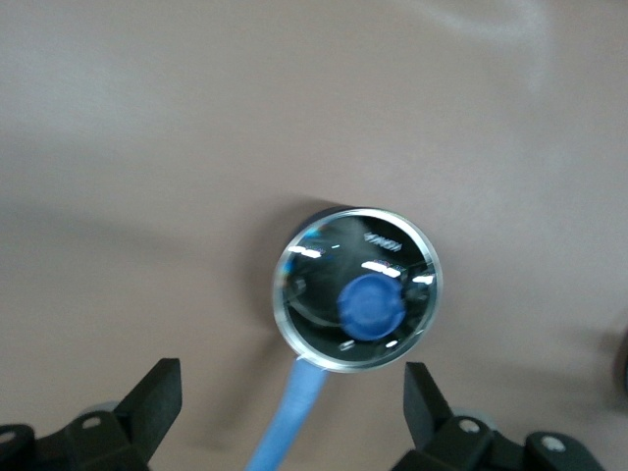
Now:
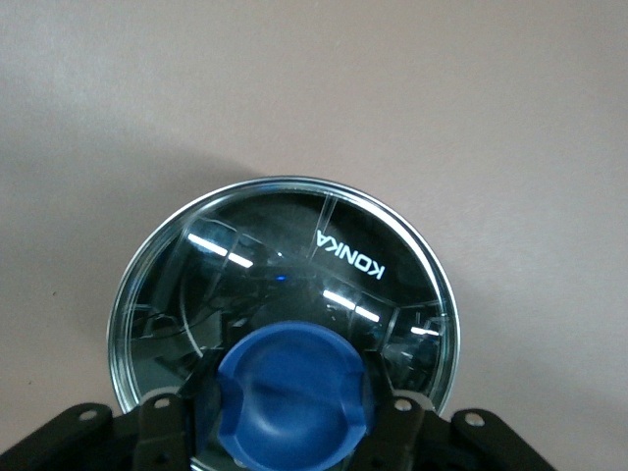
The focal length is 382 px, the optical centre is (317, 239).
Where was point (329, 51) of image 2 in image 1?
[344, 125]
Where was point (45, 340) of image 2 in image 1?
[208, 315]
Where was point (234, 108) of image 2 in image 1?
[295, 166]
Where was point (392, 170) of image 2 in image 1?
[390, 186]
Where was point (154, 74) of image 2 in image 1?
[248, 154]
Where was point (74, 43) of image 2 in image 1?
[200, 145]
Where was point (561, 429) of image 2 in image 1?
[507, 318]
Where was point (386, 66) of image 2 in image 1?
[378, 127]
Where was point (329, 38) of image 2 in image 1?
[343, 117]
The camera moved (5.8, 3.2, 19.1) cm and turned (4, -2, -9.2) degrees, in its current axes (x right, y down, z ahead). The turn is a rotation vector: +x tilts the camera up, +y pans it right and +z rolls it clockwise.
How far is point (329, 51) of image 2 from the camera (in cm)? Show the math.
In image 1: (344, 125)
Lens distortion: small
Corrected for the turn = (344, 125) rotated by (-4, 2, 9.2) degrees = (372, 160)
Parallax in y = 160 − 51 = 109 px
Pixels from centre = 160 − 239 = -79 px
Depth = (focal length × move down − pixels from centre × move ahead) / parallax = (382 × 3.2 − (-79) × 19.1) / 109 = (1222.4 − (-1508.9)) / 109 = 2731.3 / 109 = 25.1 cm
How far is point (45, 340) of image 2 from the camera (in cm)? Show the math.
In image 1: (208, 315)
Lens distortion: small
Corrected for the turn = (208, 315) rotated by (-4, 2, 9.2) degrees = (208, 325)
Parallax in x = 208 − 45 = 163 px
Pixels from centre = 208 − 317 = -109 px
Depth = (focal length × move right − pixels from centre × move ahead) / parallax = (382 × 5.8 − (-109) × 19.1) / 163 = (2215.6 − (-2081.9)) / 163 = 4297.5 / 163 = 26.4 cm
